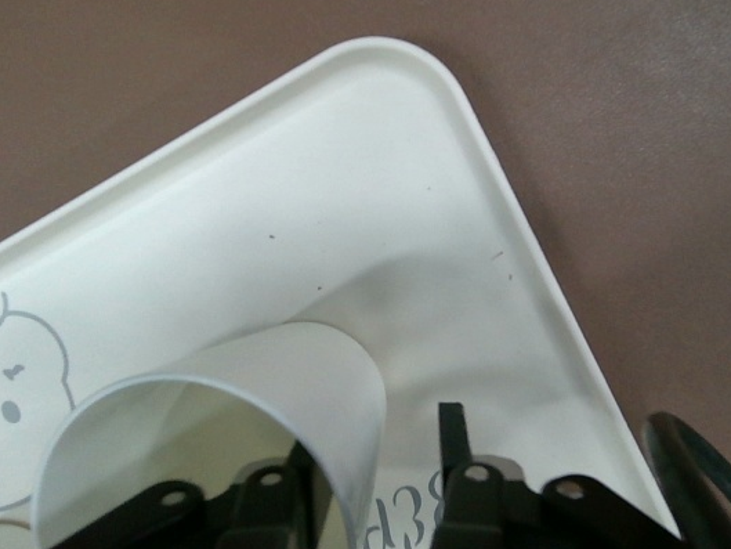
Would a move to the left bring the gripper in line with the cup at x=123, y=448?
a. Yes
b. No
a. Yes
